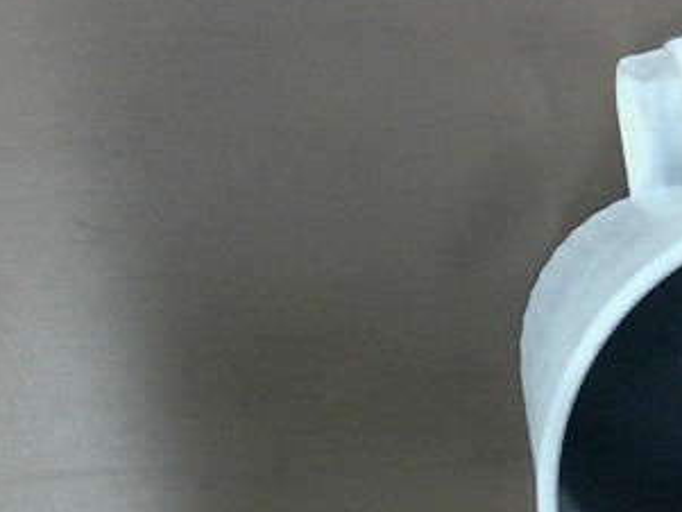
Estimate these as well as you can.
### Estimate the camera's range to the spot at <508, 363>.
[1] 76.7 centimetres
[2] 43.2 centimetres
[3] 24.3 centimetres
[3] 24.3 centimetres

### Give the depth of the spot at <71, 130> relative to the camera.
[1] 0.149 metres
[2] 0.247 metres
[2] 0.247 metres

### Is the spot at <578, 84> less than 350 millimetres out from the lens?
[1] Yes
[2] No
[1] Yes

